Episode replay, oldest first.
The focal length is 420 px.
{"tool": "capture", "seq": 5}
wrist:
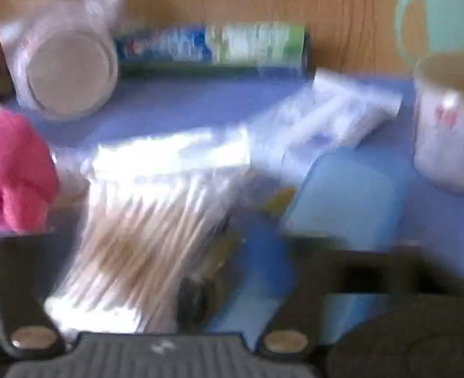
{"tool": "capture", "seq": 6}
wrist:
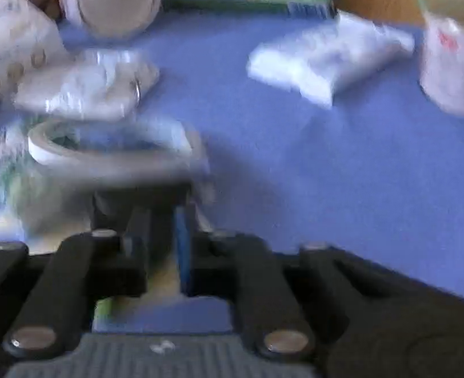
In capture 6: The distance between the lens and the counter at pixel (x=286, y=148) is 0.230 m.
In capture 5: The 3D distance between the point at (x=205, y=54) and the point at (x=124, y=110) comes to 0.089 m.
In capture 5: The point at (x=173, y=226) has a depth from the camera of 0.151 m.
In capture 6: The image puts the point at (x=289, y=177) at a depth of 0.213 m.
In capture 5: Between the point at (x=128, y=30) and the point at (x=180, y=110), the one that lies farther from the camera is the point at (x=128, y=30).
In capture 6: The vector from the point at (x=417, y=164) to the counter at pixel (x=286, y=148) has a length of 0.072 m.
